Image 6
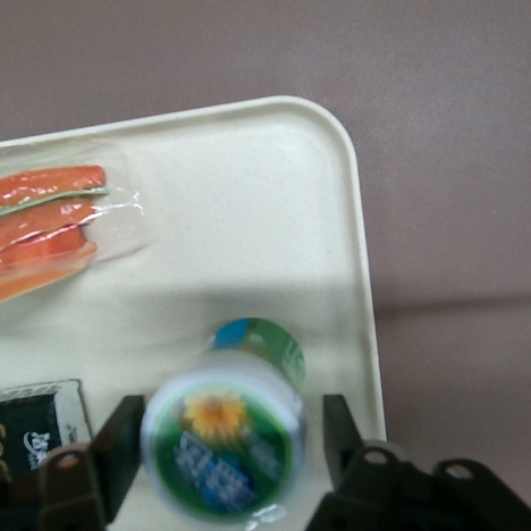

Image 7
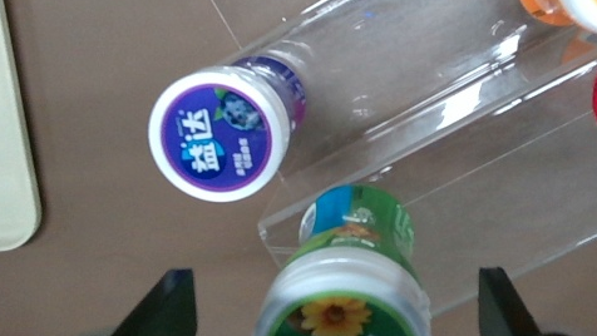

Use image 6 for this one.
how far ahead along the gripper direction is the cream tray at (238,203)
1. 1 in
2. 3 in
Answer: 2. 3 in
